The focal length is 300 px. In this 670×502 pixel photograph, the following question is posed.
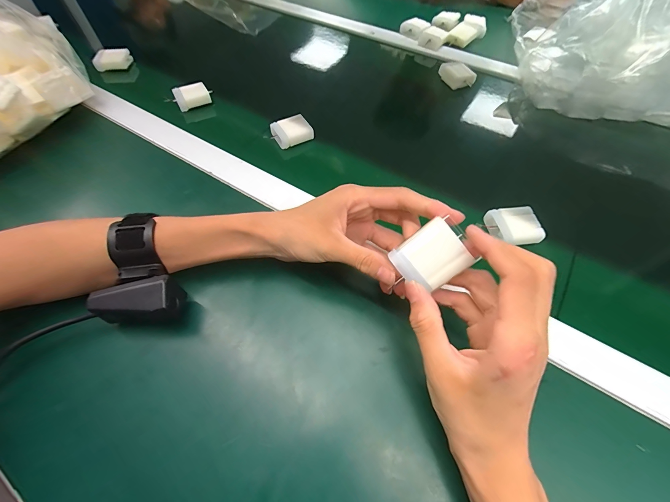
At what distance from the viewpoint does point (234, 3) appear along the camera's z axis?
28.64 inches

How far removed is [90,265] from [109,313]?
45mm

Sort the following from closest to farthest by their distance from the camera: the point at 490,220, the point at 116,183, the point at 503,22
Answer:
the point at 490,220 → the point at 116,183 → the point at 503,22

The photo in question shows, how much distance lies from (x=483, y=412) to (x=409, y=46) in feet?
2.081

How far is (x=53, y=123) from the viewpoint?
1.317 ft

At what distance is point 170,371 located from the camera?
0.252 m

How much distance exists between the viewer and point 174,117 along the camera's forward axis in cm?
45.8

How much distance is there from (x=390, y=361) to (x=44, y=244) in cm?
30.3

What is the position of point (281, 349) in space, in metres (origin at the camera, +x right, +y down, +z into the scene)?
(-0.048, 0.089, 0.269)

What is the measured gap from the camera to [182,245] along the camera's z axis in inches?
10.22

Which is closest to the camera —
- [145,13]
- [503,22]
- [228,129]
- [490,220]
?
[490,220]

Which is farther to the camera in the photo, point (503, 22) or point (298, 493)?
point (503, 22)

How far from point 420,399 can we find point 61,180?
52.5 cm

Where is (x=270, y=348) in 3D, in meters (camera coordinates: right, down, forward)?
(-0.059, 0.089, 0.270)

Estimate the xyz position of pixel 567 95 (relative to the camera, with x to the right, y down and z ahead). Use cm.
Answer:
(34.9, -23.4, 44.8)

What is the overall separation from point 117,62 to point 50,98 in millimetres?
171

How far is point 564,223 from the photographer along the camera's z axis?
1178 millimetres

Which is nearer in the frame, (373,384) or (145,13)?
(373,384)

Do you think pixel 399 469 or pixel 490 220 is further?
pixel 490 220

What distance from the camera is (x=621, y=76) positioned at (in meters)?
0.402

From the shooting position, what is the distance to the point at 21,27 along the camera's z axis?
0.400m

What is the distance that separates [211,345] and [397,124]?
96.9 cm

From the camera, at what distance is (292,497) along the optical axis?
0.695ft
